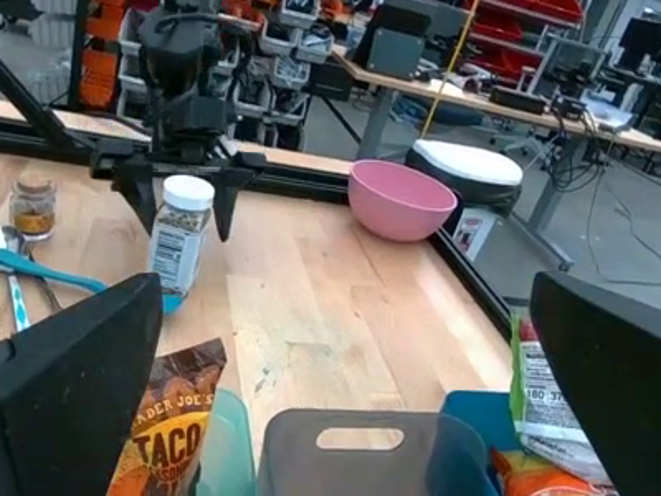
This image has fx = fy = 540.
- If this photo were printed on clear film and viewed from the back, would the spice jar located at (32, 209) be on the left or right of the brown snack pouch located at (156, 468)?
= right
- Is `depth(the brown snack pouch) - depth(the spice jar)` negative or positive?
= negative
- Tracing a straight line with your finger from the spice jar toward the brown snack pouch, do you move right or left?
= right
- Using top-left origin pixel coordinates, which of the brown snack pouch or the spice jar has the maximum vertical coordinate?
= the brown snack pouch
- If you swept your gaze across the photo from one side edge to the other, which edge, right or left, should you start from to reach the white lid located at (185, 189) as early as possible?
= left
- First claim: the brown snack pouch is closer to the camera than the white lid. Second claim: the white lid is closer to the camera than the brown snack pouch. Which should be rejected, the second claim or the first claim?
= the second claim
